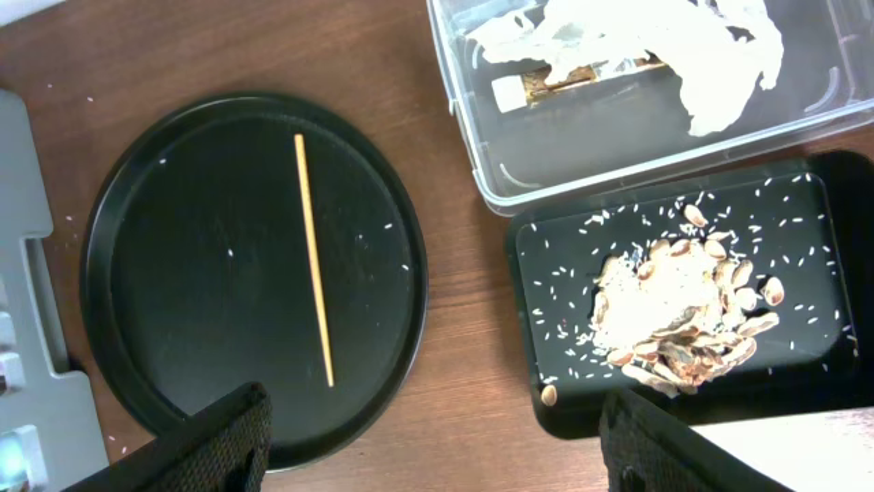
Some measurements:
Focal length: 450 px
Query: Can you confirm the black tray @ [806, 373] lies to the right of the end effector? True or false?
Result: True
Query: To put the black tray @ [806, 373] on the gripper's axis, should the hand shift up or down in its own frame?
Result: Move down.
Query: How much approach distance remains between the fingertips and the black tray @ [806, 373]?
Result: Looks like 0.210 m.
